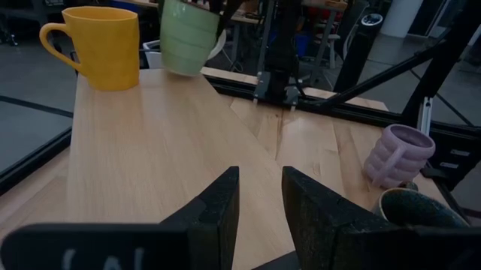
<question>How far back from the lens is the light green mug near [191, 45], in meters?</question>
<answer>Estimated at 0.362 meters.</answer>
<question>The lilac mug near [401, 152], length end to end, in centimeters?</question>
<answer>Looks like 12.6 centimeters.</answer>
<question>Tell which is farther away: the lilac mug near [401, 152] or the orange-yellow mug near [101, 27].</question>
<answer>the lilac mug</answer>
